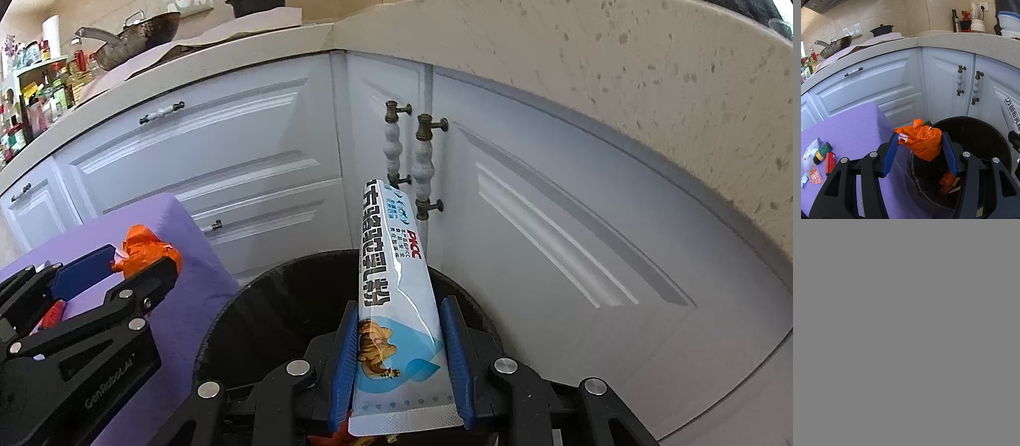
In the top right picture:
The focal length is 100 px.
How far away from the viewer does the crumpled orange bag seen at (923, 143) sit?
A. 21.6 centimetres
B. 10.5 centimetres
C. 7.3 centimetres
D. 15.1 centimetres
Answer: B
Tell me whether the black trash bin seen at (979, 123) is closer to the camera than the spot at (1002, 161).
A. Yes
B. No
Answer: B
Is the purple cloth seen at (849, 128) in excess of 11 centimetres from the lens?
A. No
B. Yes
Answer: B
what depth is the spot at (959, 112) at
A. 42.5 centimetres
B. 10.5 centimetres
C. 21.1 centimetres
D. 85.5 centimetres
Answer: A
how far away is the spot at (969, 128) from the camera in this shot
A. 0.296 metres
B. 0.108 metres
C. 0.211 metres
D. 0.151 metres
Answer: A
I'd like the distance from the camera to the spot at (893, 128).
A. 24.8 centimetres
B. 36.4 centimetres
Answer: B
